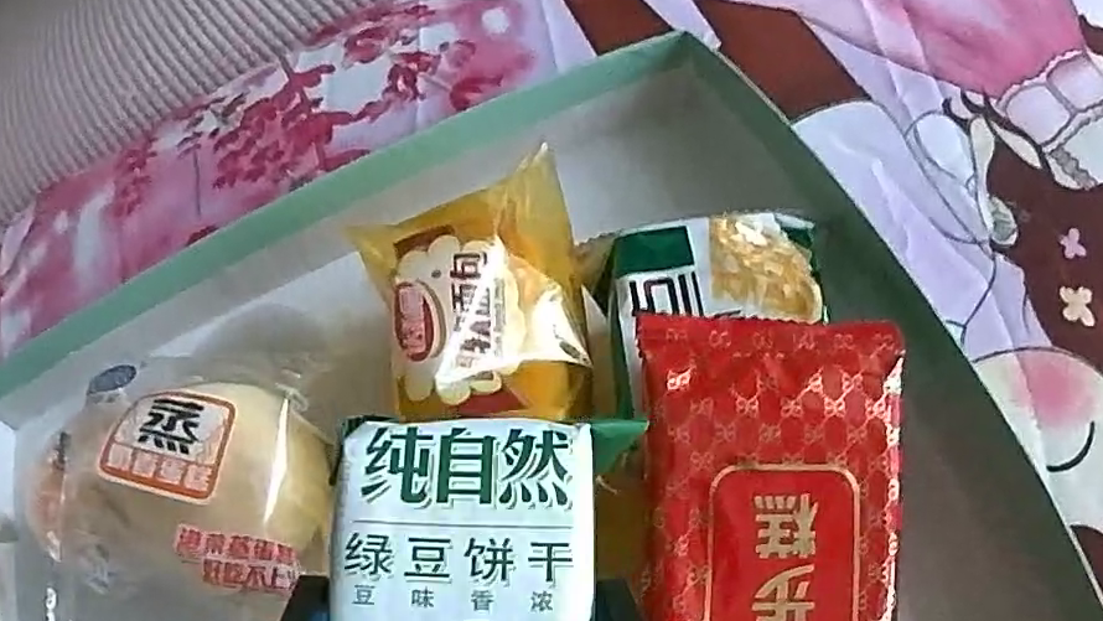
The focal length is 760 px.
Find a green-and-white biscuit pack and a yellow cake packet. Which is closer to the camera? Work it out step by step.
Green-and-white biscuit pack: pixel (459, 615), depth ~ 11.0 cm
Yellow cake packet: pixel (477, 305), depth ~ 16.8 cm
Comparison: 11.0 < 16.8
Answer: green-and-white biscuit pack
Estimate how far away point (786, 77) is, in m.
0.230
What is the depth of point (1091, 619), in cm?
11.5
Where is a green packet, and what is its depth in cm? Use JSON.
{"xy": [725, 280], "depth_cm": 17.3}
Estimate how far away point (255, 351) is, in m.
0.244
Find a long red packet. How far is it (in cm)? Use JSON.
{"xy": [775, 528], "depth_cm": 14.4}
